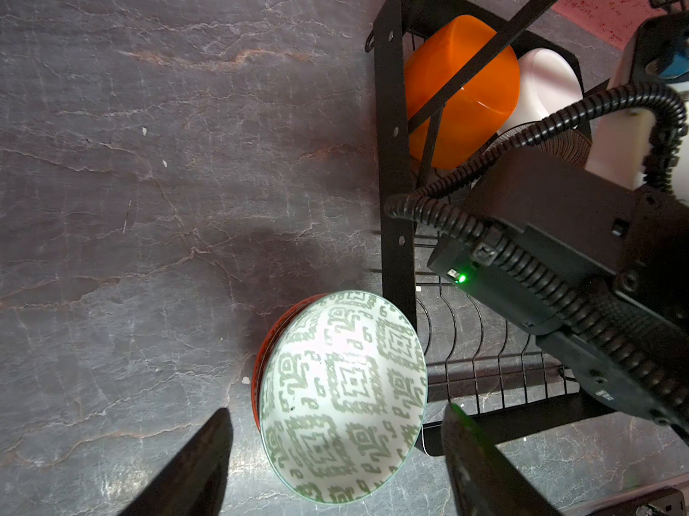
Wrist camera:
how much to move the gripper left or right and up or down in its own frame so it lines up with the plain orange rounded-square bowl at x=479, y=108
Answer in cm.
It's 12.0cm right and 8.2cm up.
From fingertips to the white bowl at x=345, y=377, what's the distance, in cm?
Around 12.0cm, I'd say.
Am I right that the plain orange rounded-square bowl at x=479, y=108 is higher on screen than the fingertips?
Yes.
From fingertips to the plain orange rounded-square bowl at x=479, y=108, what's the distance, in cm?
Around 25.4cm, I'd say.
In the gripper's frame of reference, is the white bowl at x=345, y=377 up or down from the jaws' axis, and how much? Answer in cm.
You'd move 8.1cm down.
